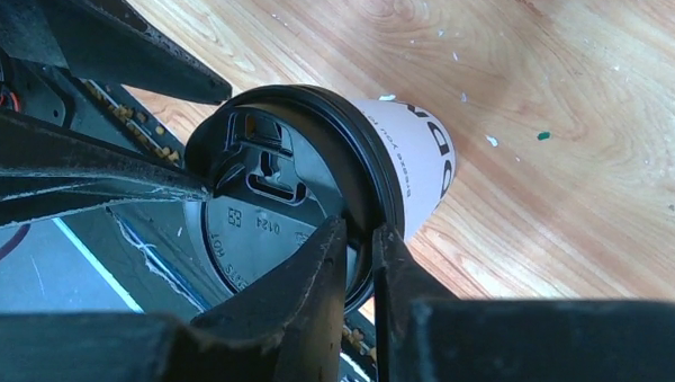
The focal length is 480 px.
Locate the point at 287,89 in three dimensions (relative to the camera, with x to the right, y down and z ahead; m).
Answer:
(-0.016, -0.034, 0.163)

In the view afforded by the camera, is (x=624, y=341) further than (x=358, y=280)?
No

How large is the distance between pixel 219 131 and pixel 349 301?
7.2cm

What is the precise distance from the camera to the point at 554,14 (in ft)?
0.69

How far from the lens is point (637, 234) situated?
21.3cm

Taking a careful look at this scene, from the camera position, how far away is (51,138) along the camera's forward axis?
0.13 metres

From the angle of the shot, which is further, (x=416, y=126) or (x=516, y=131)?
(x=516, y=131)

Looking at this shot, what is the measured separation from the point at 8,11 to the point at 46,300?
1.395 feet

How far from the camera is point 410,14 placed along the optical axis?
0.808 ft

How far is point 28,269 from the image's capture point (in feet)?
1.65

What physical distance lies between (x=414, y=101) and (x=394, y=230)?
5.53 inches

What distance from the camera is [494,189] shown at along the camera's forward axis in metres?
0.24

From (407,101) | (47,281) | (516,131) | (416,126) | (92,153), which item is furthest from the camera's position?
(47,281)

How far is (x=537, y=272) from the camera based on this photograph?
0.24 m

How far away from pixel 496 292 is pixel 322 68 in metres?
0.16

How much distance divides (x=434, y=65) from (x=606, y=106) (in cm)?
8.5

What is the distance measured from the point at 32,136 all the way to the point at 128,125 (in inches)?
11.23

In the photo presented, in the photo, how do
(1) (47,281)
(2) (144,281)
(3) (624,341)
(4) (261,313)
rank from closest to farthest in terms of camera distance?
(3) (624,341), (4) (261,313), (2) (144,281), (1) (47,281)

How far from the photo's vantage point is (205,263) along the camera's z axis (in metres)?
0.19

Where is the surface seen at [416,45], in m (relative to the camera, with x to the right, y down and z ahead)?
(0.042, -0.076, 0.248)

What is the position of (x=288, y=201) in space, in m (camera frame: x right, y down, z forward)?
(-0.016, 0.003, 0.164)

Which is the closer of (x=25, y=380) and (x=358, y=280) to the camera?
(x=25, y=380)

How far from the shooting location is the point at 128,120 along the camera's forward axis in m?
0.40
